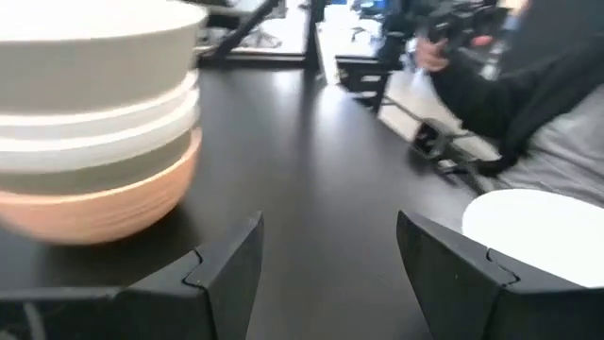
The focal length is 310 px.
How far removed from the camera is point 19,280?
0.213 meters

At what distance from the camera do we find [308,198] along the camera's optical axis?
1.081ft

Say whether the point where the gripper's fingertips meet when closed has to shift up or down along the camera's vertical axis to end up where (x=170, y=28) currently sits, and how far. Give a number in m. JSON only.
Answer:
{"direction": "up", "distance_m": 0.096}

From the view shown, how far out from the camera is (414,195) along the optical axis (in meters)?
0.358

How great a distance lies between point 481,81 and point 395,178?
349 millimetres

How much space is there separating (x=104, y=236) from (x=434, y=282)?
21.7 centimetres

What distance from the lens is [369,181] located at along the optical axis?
0.369 metres

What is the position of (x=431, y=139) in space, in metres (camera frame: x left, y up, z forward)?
(-0.170, 0.045, 0.406)

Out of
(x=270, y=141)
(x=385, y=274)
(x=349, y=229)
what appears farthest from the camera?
(x=270, y=141)

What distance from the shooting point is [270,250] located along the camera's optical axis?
26.5 centimetres

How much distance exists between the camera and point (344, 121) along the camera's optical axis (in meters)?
0.507

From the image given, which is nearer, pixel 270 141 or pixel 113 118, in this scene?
pixel 113 118

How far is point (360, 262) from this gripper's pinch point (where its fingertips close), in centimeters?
17.2

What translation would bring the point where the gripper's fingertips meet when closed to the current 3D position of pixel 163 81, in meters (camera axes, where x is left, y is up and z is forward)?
(0.093, 0.073, 0.069)

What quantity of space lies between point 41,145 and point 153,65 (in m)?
0.069

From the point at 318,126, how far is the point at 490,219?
0.299 metres

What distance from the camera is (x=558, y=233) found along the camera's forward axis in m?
0.226

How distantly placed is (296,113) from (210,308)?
46.6 centimetres

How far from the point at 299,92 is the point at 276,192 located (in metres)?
0.321

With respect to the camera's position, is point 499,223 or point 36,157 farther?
point 499,223

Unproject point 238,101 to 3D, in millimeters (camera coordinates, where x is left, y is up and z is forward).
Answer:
(113, 123, 524)

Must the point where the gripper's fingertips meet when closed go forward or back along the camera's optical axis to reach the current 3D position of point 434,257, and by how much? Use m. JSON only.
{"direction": "back", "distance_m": 0.028}

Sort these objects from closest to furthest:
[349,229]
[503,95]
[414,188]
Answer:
[349,229] → [414,188] → [503,95]

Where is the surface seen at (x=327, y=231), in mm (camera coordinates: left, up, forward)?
(-22, -56, 292)

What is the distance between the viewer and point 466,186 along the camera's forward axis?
38.4cm

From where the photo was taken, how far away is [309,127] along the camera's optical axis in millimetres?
473

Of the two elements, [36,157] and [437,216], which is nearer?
[36,157]
